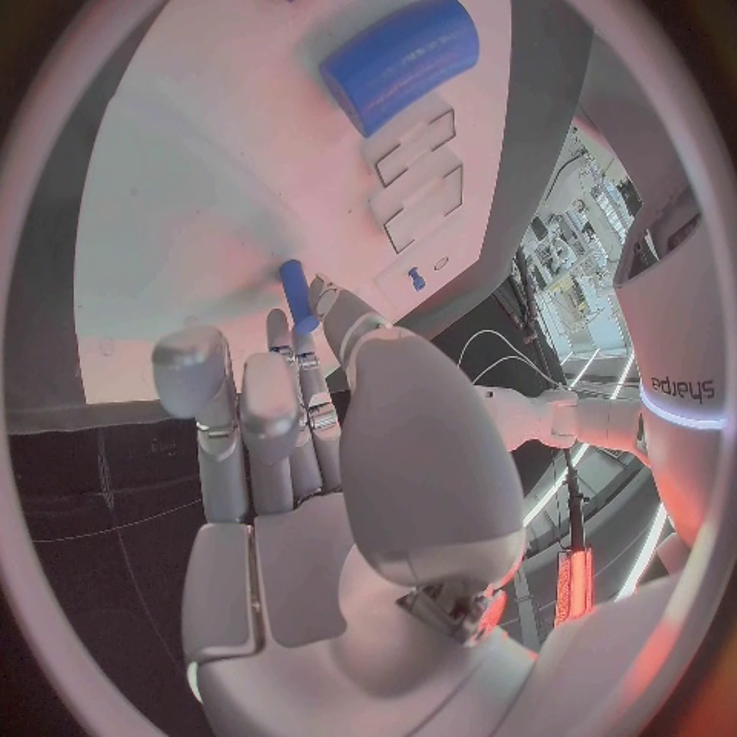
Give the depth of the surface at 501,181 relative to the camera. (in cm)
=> Roughly 15.9 cm
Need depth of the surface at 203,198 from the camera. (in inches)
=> Roughly 2.8 in
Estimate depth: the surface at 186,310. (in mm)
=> Roughly 113 mm
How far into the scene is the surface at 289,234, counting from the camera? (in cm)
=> Roughly 11.9 cm
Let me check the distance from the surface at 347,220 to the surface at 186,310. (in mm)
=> Roughly 126 mm
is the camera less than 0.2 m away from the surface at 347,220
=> Yes
